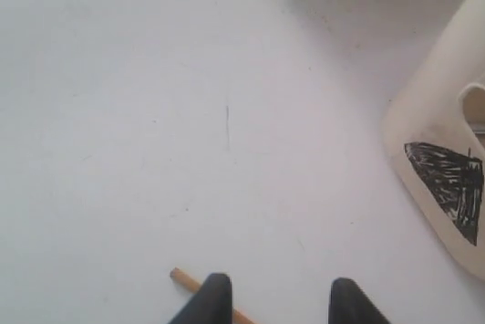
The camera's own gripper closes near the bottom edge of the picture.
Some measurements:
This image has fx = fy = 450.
Prompt: Under 23cm from my fingertips to the wooden chopstick seen at (179, 276)?
(A) No
(B) Yes
Response: B

